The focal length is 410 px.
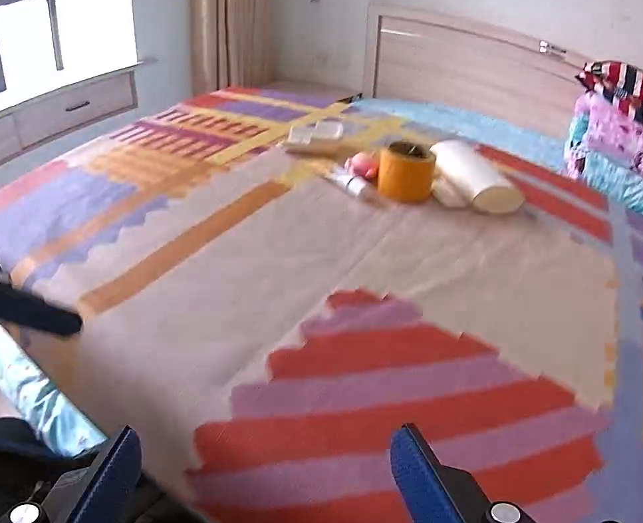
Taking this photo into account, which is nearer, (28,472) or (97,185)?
(28,472)

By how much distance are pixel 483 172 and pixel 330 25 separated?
1998 mm

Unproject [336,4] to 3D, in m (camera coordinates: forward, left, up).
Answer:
(1.864, -0.122, 1.371)

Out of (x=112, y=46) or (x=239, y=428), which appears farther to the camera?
(x=112, y=46)

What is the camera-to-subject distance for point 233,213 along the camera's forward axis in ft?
1.027

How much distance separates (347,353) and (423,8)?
6.566 ft

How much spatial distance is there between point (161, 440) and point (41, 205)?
0.942 feet

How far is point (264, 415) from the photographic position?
0.568 ft

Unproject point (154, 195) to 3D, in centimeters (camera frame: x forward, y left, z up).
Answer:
(33.5, 14.3, 6.1)

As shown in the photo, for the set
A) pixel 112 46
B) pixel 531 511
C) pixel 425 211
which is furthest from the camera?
pixel 112 46

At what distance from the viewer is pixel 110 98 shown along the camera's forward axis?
1.461 meters

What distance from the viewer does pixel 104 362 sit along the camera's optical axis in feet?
0.637

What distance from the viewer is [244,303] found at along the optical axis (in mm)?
232

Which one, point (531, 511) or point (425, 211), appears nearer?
point (531, 511)

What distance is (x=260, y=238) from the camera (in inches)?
11.26

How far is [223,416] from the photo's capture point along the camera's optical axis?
0.170 meters

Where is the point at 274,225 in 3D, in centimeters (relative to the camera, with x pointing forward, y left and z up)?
(30.1, 3.4, 2.7)

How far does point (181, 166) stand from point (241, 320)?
22.8 centimetres

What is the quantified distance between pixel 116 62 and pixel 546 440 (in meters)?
2.001

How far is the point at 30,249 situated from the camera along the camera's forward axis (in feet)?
0.886

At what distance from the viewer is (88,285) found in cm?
23.8

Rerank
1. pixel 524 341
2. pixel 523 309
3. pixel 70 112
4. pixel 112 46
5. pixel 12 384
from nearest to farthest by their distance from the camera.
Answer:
1. pixel 524 341
2. pixel 523 309
3. pixel 12 384
4. pixel 70 112
5. pixel 112 46

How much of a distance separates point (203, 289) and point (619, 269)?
350 mm
